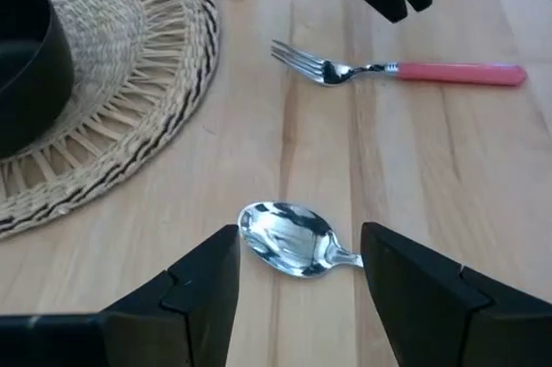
need width of the spoon
Answer in centimetres. Answer in JSON.
Answer: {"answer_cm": 4.0}
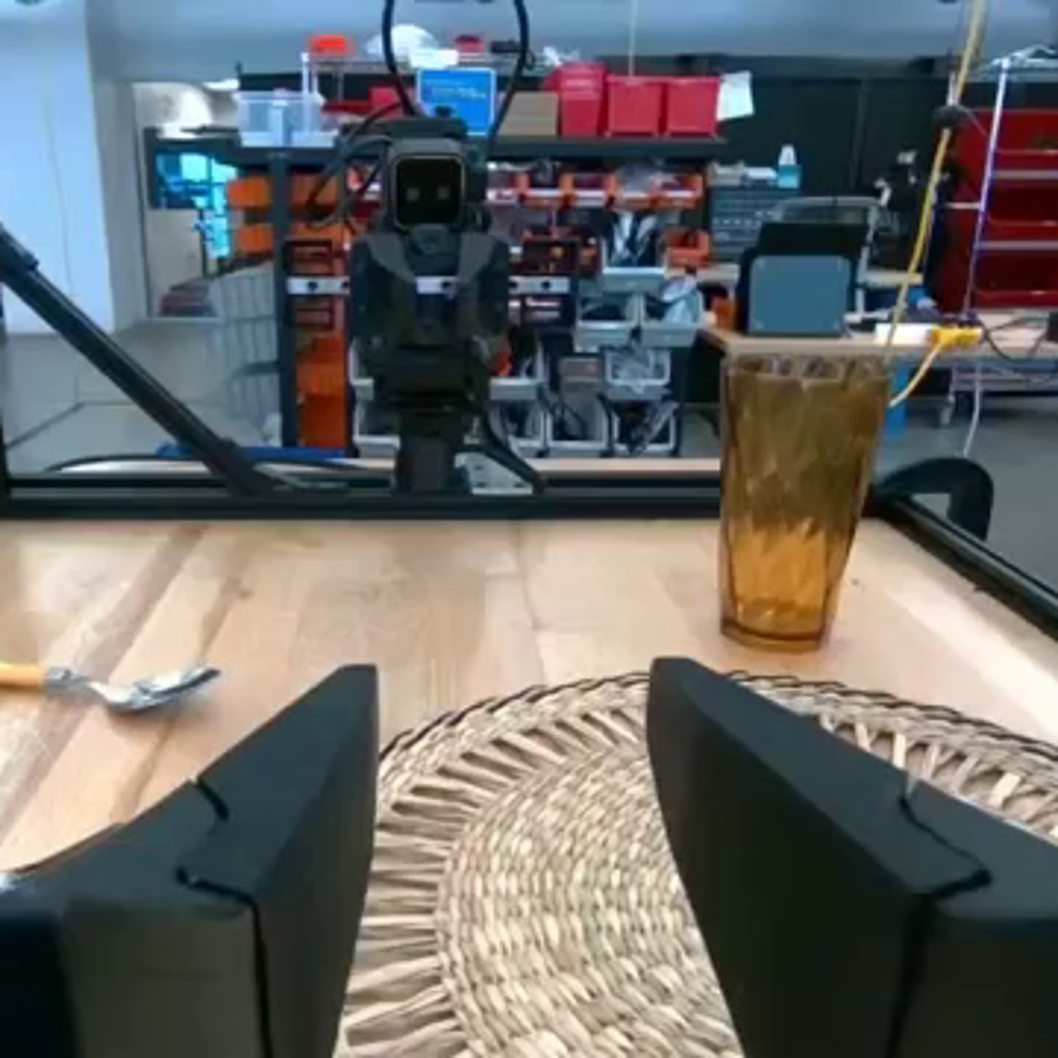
need width of the cup
Answer in centimetres. Answer in JSON.
Answer: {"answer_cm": 7.2}
